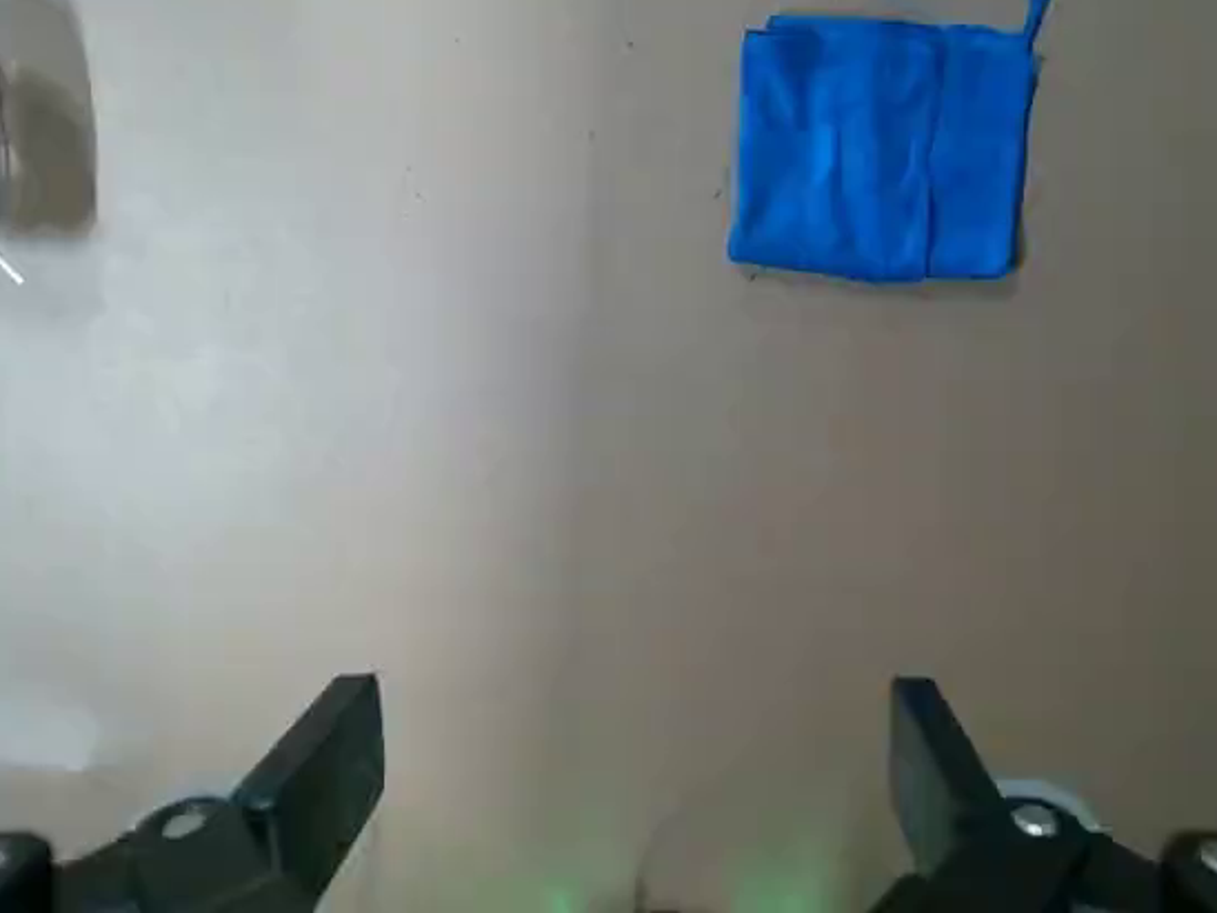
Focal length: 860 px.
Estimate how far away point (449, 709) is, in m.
0.62
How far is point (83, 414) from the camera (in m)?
0.57
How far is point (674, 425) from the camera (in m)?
0.56
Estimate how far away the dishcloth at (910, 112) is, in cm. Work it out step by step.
True size ≈ 17.1 cm
Opposite edges: (740, 99), (1028, 121)
Size in pixels = √((1028 − 740)² + (121 − 99)²) = 289 px
Distance = focal length × true size ÷ size in pixels = 860 × 17.1 ÷ 289 = 50.9 cm
